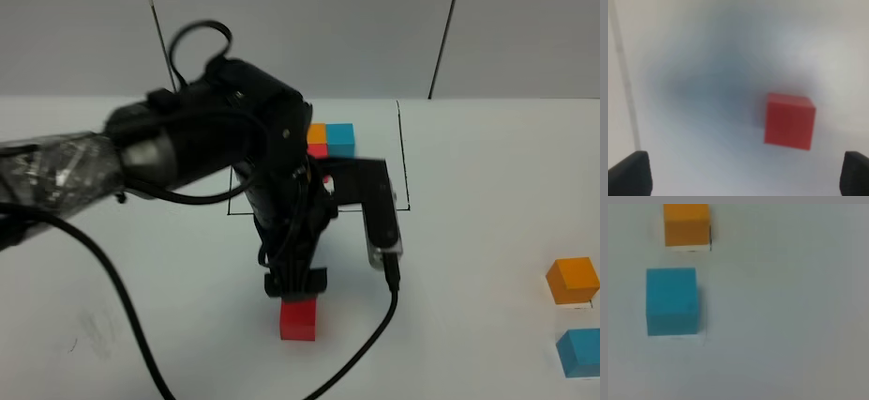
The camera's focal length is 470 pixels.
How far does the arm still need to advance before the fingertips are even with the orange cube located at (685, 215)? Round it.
29 cm.
